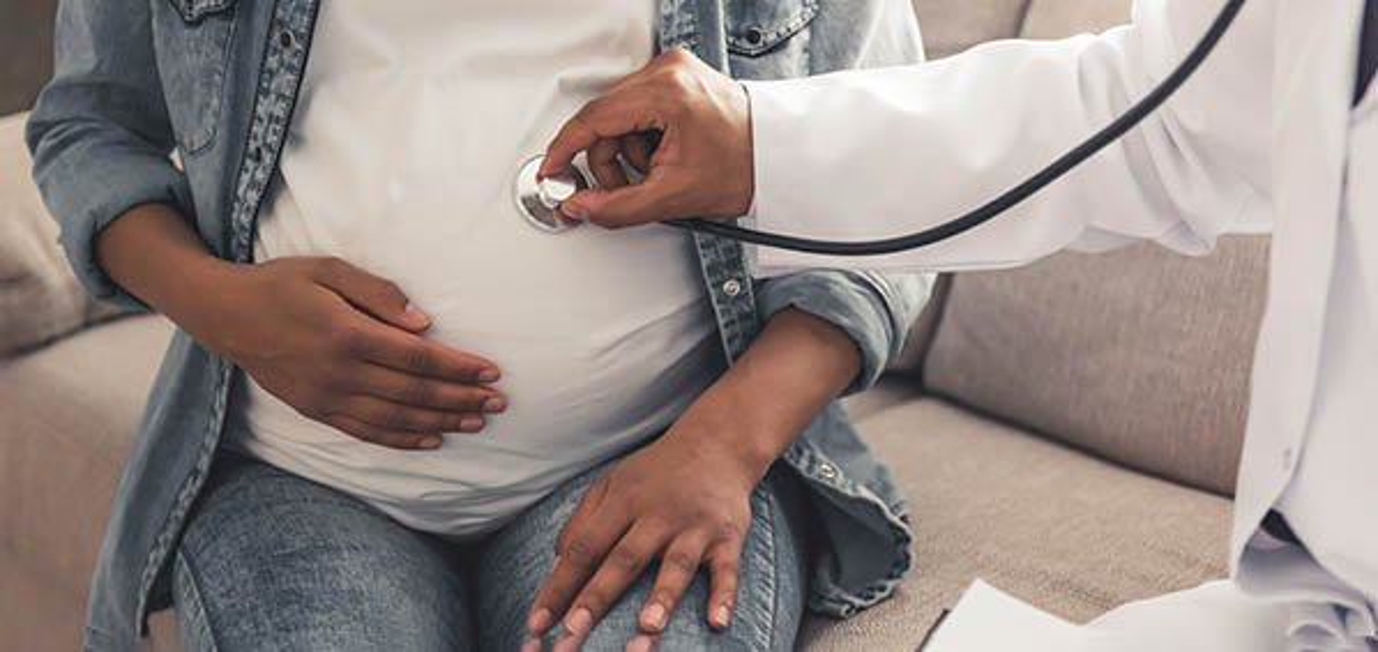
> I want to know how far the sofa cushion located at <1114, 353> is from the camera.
5.2 feet
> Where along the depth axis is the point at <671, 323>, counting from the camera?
4.2 feet
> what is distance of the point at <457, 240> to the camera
4.1 feet
